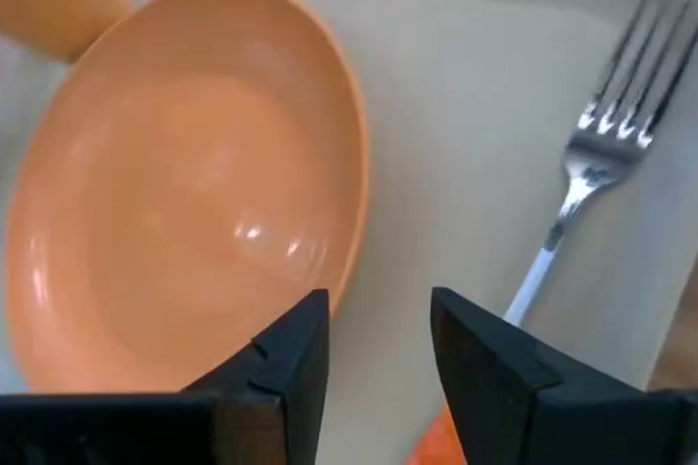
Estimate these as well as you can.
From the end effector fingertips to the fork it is 12.1 cm.
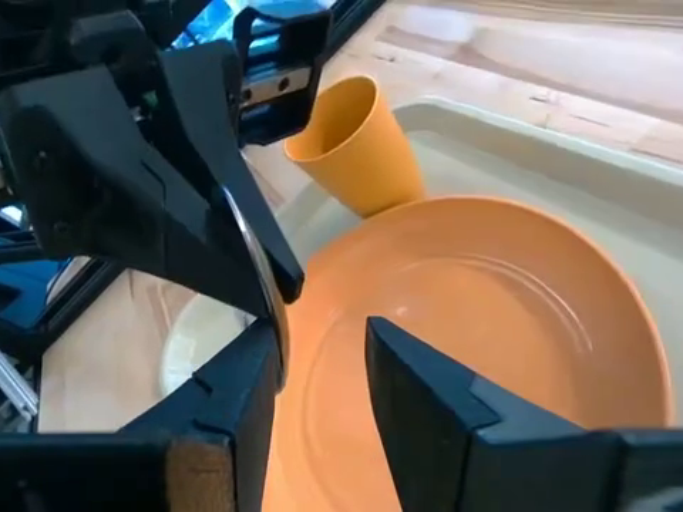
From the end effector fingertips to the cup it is 21.4 cm.
